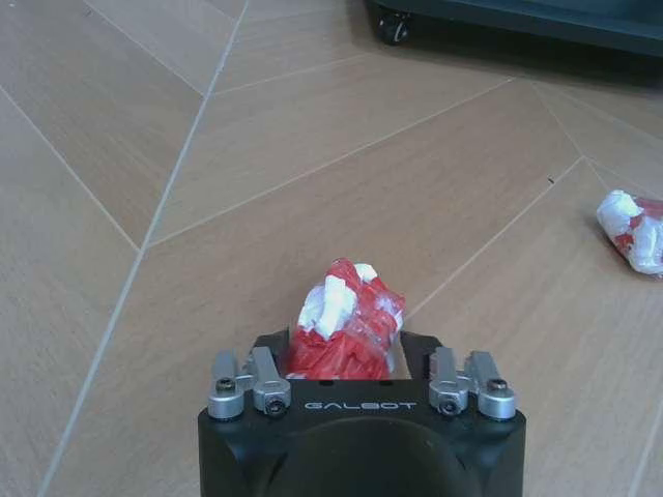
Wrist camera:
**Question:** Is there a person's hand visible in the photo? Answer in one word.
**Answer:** No

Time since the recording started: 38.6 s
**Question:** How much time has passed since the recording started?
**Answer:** 38.6 seconds

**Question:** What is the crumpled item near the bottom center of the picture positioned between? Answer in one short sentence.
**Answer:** It is between the two fingers of the gripper.

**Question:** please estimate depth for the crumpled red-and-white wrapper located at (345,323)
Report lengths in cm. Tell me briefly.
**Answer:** It's about 19.0 cm away.

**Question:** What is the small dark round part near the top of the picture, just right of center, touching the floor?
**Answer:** A caster wheel

